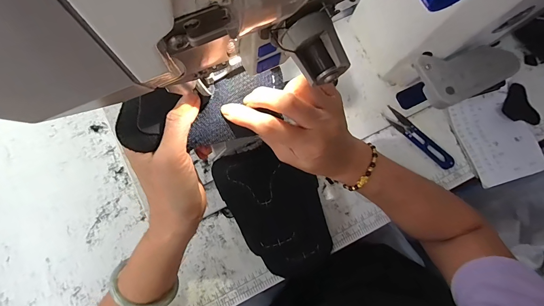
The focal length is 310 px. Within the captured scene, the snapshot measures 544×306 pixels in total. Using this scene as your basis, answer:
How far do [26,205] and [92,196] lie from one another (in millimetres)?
88

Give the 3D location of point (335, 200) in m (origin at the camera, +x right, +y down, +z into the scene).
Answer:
(0.086, 0.065, 0.419)

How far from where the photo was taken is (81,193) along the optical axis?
0.421m

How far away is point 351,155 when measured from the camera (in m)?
0.289

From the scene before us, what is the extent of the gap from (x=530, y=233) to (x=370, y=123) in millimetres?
427

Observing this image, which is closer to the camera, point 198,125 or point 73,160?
point 198,125

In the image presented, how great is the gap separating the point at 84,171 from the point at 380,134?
42.0cm

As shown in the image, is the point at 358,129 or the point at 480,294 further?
the point at 358,129

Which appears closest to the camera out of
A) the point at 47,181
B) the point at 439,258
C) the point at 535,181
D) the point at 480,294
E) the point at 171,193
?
the point at 171,193

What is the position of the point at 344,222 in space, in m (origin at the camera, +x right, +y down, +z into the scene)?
(0.097, 0.093, 0.411)

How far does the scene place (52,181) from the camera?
427 millimetres

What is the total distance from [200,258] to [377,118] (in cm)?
31.1

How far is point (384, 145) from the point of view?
1.459 ft

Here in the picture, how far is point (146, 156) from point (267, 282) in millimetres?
239

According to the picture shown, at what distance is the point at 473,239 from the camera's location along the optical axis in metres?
0.343

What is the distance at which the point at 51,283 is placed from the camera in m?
0.387

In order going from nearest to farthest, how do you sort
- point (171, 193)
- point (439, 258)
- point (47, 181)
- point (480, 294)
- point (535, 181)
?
1. point (171, 193)
2. point (480, 294)
3. point (439, 258)
4. point (47, 181)
5. point (535, 181)

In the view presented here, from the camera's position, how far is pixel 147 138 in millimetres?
239

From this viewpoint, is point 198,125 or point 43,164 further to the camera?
point 43,164

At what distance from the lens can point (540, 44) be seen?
46.6 centimetres

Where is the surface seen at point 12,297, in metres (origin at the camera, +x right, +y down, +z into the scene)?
(-0.321, 0.179, 0.382)

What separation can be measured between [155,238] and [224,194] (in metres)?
0.127

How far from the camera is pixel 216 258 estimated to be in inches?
15.66
